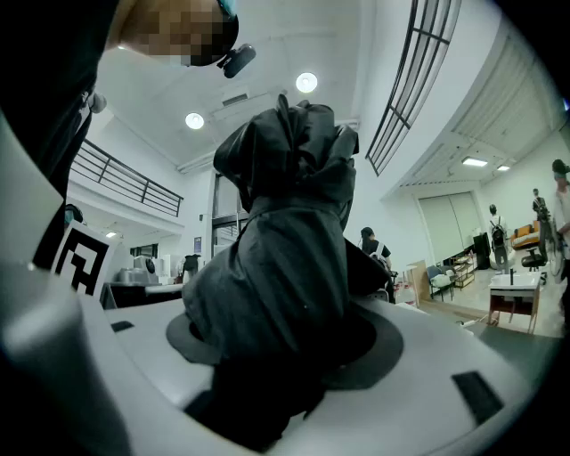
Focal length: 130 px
Of the spot at pixel (357, 223) and the spot at pixel (184, 253), the shallower in depth is the spot at pixel (357, 223).
Looking at the spot at pixel (362, 159) and the spot at pixel (394, 224), the one further back is the spot at pixel (362, 159).
Comparing the spot at pixel (403, 192) and the spot at pixel (160, 197), the smaller distance from the camera belongs to the spot at pixel (403, 192).
In this image, the depth of the spot at pixel (175, 124) is roughly 2.79 m.
